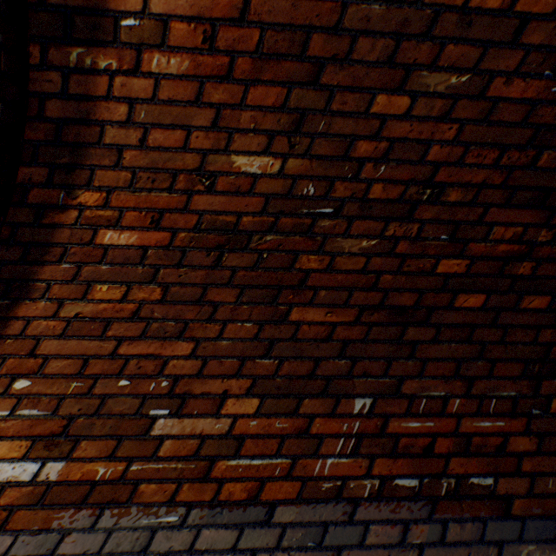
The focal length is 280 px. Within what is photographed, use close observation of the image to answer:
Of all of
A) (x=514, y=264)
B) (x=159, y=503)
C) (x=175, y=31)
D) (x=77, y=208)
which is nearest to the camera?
(x=175, y=31)

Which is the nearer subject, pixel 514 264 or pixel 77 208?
pixel 77 208

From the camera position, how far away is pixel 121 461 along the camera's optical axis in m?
1.18

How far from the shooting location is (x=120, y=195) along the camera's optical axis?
48.6 inches

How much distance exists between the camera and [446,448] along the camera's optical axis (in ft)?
4.18

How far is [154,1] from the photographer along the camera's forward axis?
0.98 m

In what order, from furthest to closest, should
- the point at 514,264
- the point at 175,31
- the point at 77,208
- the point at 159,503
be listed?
1. the point at 514,264
2. the point at 77,208
3. the point at 159,503
4. the point at 175,31

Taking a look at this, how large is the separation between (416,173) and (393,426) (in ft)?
3.84

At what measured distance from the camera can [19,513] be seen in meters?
1.11

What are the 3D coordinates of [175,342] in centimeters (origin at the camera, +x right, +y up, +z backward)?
(-48, -30, -129)

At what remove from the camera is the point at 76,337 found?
1.26m

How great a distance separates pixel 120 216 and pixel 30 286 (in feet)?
1.70

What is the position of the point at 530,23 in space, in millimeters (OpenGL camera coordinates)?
(957, 966, -1054)

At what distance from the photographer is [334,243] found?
1329mm

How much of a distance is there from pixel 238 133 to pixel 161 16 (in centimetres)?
45

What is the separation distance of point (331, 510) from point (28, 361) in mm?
1474

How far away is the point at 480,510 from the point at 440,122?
5.58 ft

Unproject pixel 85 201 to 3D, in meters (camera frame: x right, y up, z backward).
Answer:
(-0.85, 0.34, -1.23)

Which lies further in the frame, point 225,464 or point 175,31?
point 225,464

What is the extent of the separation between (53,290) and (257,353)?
978mm

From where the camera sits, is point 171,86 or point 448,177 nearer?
point 171,86

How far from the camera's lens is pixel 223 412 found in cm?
125

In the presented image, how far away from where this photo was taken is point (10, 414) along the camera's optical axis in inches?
47.0
